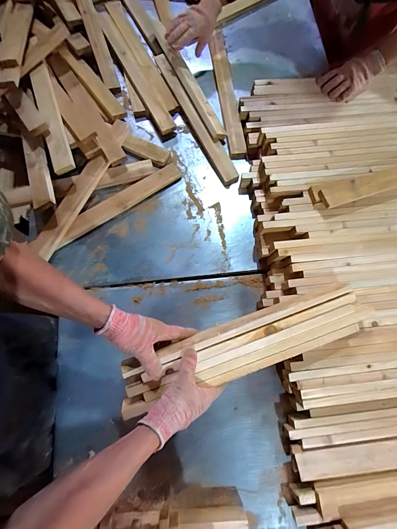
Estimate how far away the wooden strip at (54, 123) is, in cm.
74.8
